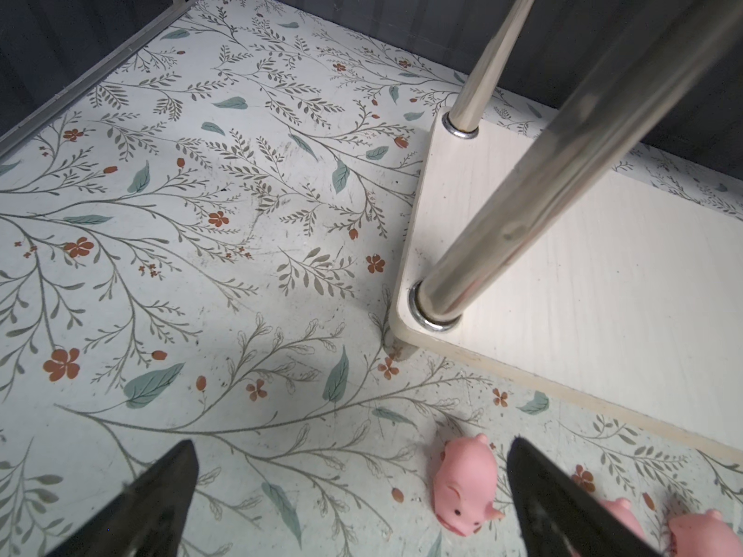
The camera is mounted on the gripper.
Shift the hand to face the pig seen at (464, 484): how much over and up or down? No need to be exact. Spell it out.
Answer:
six centimetres right and eight centimetres down
How much reach is still needed along the approach axis to get level with the pig seen at (464, 484)? No need to be exact. Spell it out.
Answer:
four centimetres
